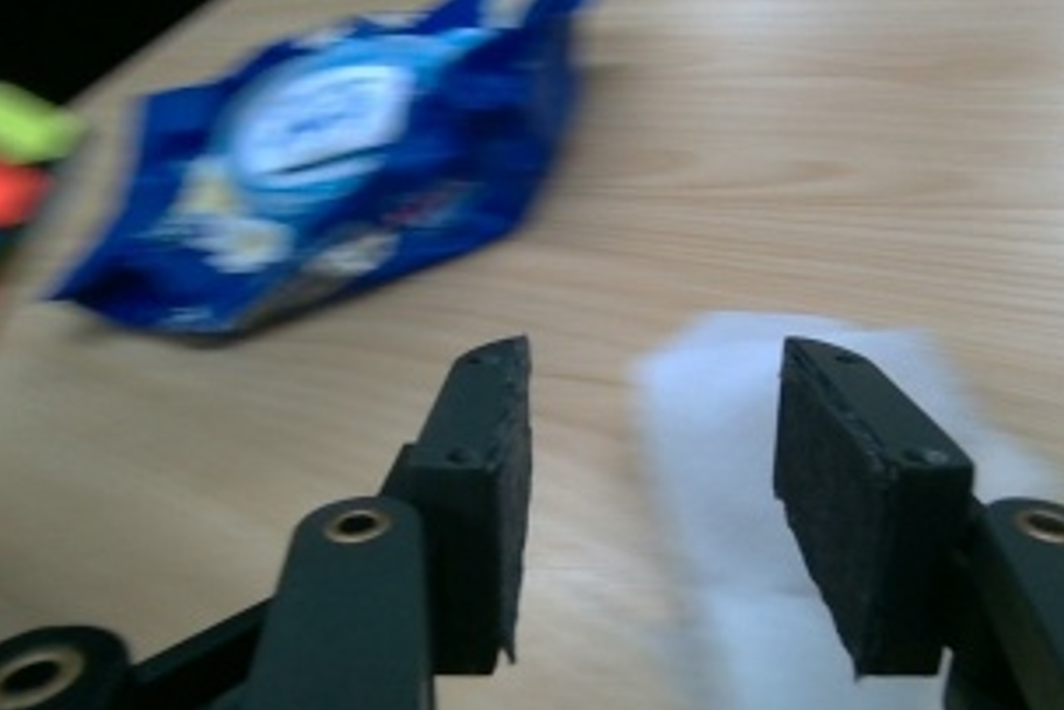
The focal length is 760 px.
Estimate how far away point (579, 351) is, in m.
0.21
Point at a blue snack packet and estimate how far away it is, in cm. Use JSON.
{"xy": [411, 187], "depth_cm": 24.1}
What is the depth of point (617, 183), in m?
0.26
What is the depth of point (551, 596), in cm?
16.8
